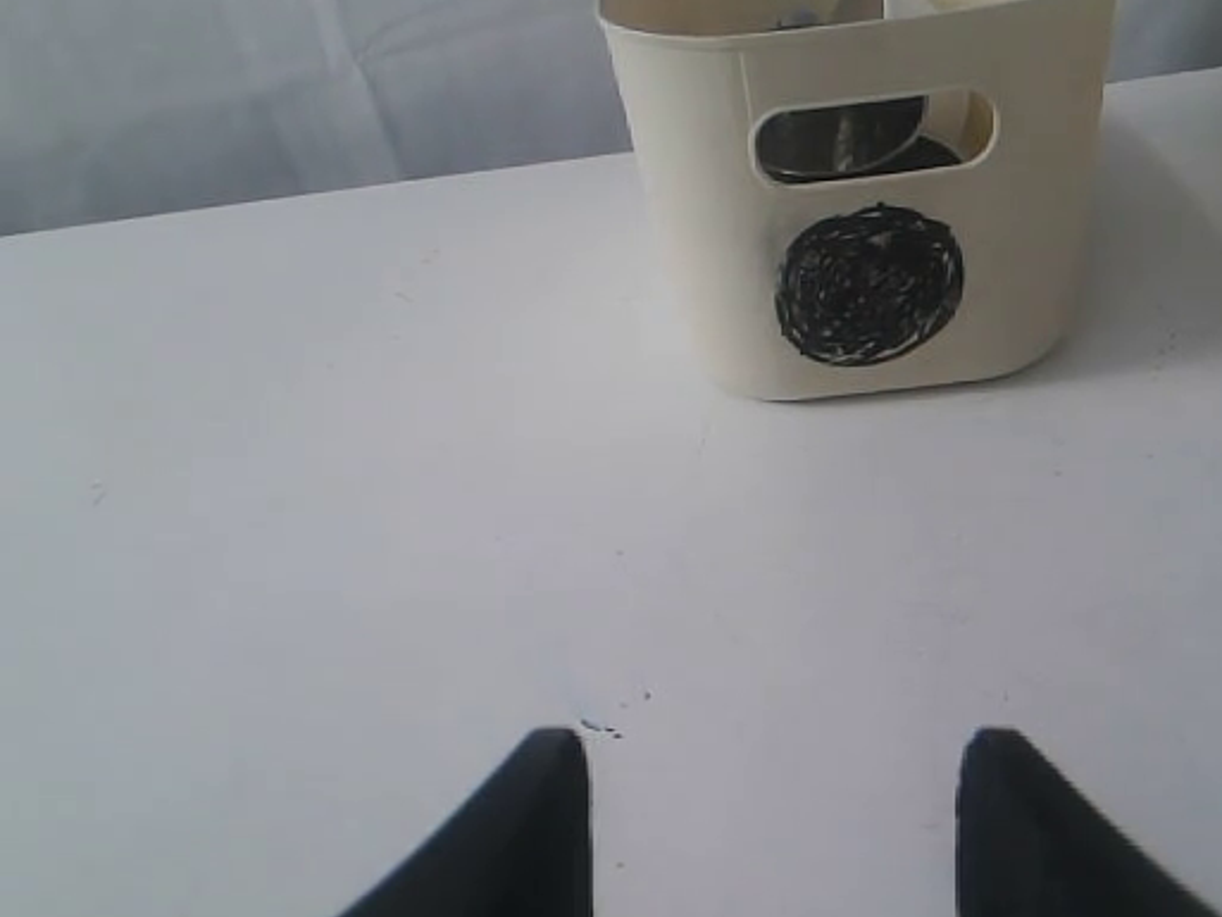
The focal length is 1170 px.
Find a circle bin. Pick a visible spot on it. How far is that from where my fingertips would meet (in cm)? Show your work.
Where the fingertips would meet: at (774, 812), depth ≈ 12.0 cm
Circle bin: at (901, 272), depth ≈ 38.6 cm
Forward = object depth − fingertip depth = 38.6 − 12.0 = 26.6 cm
Right of the fingertips ≈ 4.6 cm
Down from the fingertips ≈ -10.7 cm
Straight-line distance = √(forward² + right² + down²) = √(26.6² + 4.6² + (-10.7)²) = 29.0 cm
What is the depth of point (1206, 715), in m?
0.30
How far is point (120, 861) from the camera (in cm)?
30.1
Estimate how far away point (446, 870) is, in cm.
8.9
